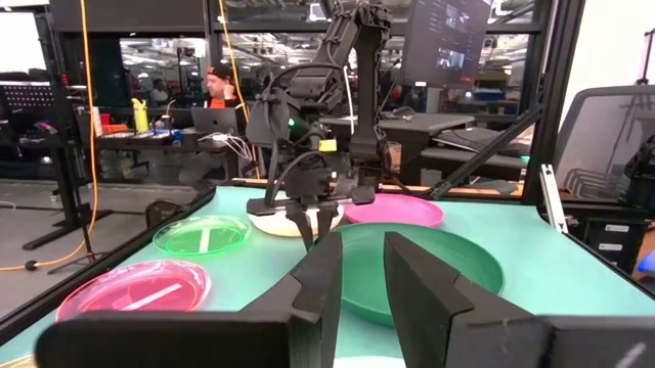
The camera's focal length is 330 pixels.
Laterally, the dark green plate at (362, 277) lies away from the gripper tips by 3 cm to the right.
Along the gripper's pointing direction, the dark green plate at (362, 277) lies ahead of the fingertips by 28 cm.
